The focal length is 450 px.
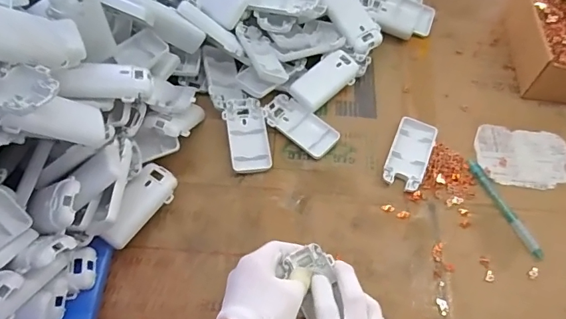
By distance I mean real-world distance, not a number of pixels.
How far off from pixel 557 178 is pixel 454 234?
156 mm

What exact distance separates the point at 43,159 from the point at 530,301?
19.82 inches

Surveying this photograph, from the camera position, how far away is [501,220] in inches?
19.48

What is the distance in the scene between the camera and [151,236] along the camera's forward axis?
0.479 meters

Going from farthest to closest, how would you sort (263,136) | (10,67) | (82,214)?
(263,136) → (82,214) → (10,67)

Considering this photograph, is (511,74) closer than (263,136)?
No

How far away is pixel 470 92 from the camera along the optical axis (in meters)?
0.589

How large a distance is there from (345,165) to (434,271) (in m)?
0.152

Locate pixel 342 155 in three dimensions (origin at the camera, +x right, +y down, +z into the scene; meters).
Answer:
(0.071, -0.004, 0.534)

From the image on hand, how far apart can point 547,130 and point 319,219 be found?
0.324 meters

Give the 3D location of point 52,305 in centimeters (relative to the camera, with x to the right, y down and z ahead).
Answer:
(-20.5, 13.0, 39.7)

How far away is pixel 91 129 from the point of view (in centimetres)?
40.1

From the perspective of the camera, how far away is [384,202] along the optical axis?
0.503m

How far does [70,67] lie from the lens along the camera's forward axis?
404 mm

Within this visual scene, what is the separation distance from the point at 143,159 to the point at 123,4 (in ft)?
0.521

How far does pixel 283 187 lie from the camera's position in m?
0.509

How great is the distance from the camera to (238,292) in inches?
15.61

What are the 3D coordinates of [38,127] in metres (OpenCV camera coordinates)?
(-0.196, -0.026, 0.357)

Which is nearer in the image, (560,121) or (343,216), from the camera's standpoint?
(343,216)

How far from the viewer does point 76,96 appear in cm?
41.0

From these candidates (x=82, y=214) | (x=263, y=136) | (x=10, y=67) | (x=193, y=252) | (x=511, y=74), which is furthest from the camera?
(x=511, y=74)

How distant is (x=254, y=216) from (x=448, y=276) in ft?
0.704

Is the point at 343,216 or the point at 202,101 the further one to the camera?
the point at 202,101
